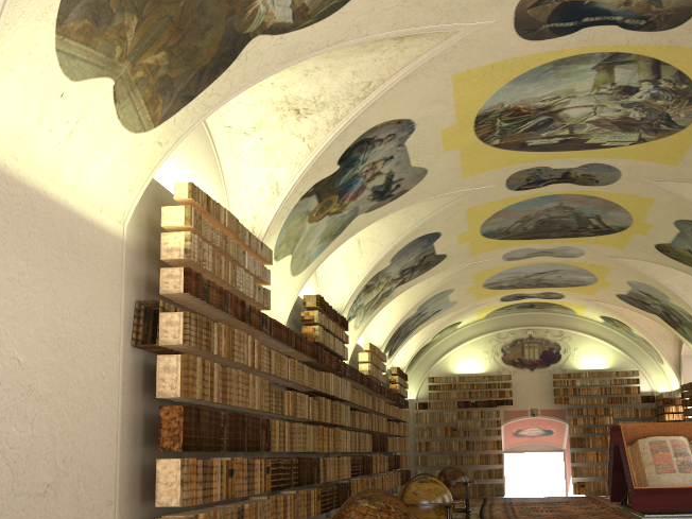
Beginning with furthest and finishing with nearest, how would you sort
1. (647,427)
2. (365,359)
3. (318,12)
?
(365,359)
(318,12)
(647,427)

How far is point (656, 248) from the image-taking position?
24689mm

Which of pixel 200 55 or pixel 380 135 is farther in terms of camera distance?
pixel 380 135

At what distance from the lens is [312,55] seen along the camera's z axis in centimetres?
1133

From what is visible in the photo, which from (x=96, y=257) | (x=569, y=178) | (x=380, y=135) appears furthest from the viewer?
(x=569, y=178)

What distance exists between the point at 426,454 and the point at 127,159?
101 ft

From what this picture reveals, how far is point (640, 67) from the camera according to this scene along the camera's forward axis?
46.7ft

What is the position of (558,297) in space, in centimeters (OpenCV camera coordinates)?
(806, 145, 3531)

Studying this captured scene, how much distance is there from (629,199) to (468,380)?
18.0 m

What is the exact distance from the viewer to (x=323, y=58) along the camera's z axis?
12.5 m

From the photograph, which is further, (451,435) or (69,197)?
(451,435)

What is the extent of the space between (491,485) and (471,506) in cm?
603

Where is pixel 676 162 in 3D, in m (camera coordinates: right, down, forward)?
(6.46, -1.89, 18.17)

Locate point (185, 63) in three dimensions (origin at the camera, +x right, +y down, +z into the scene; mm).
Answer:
(-1616, -1977, 9579)

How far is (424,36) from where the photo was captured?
40.8ft

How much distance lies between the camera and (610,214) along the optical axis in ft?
74.7

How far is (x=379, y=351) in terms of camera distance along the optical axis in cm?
2758

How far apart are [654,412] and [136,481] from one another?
99.3ft

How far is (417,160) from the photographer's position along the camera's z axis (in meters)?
16.9

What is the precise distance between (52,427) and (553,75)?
31.5 ft

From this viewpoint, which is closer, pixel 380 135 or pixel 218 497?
pixel 218 497

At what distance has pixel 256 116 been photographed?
44.4 ft

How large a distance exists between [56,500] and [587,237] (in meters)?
19.6
